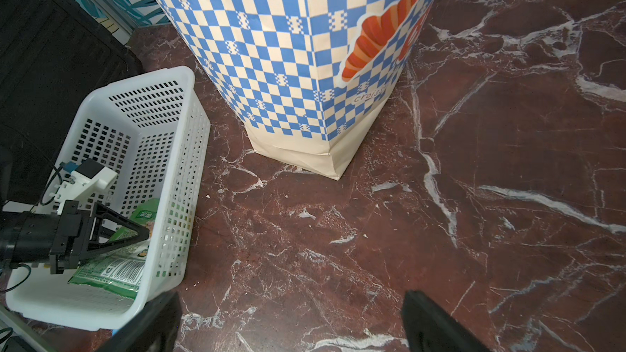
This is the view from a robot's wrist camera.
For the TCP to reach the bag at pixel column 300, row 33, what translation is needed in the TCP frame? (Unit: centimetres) right by 0.7cm / up by 9.2cm / forward by 12.5cm
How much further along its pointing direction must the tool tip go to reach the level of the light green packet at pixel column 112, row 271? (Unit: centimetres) 17.5cm
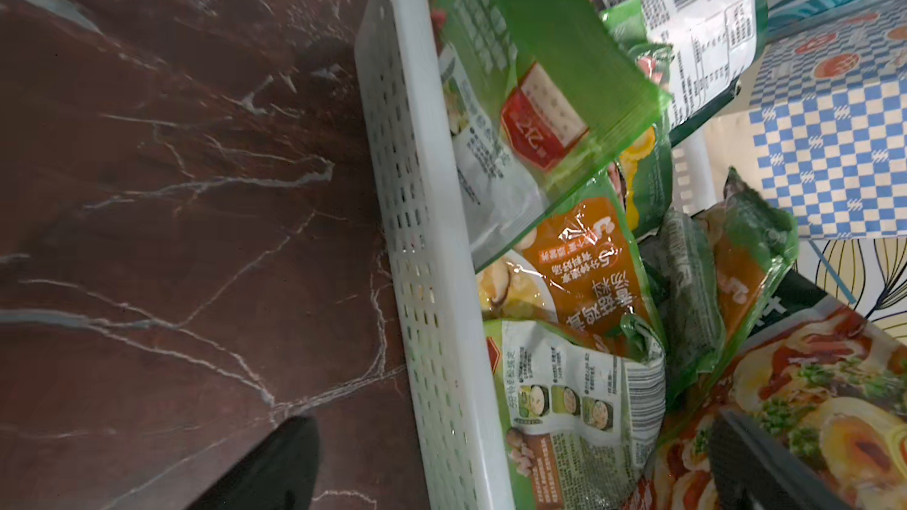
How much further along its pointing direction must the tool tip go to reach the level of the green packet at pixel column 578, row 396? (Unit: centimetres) 8.7cm
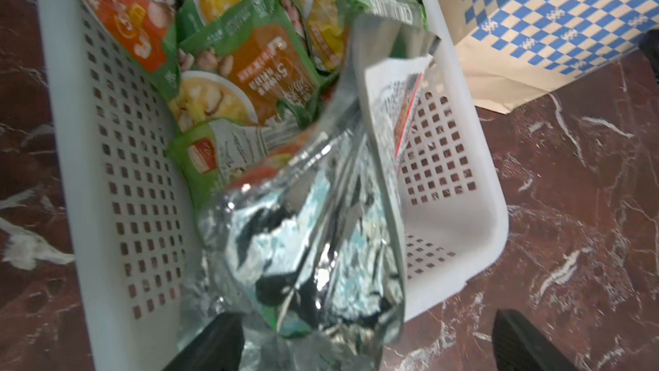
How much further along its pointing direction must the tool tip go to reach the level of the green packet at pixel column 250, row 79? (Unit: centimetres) 17.1cm
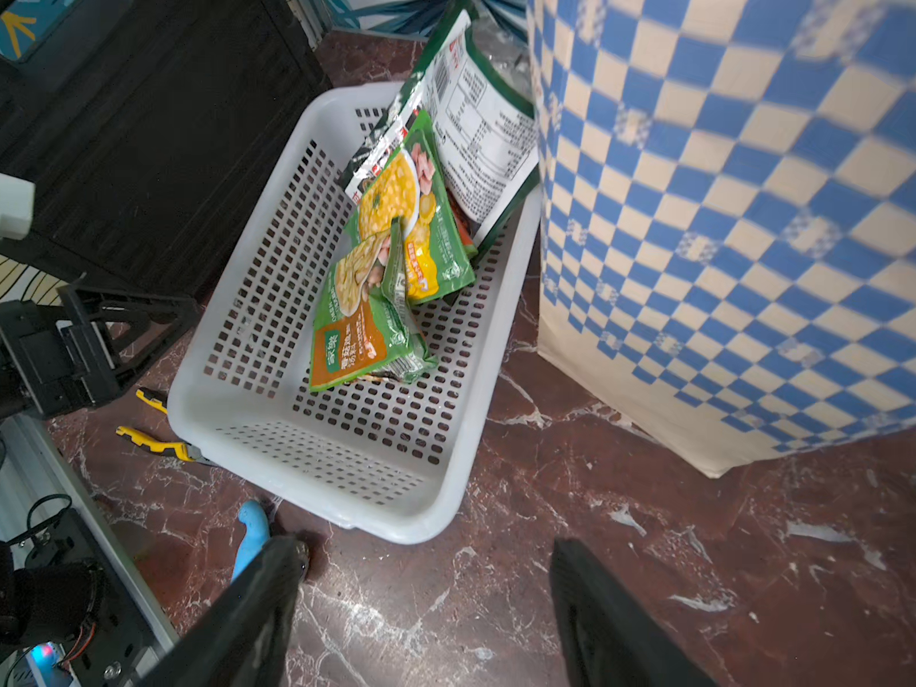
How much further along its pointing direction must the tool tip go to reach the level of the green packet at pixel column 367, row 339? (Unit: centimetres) 23.1cm
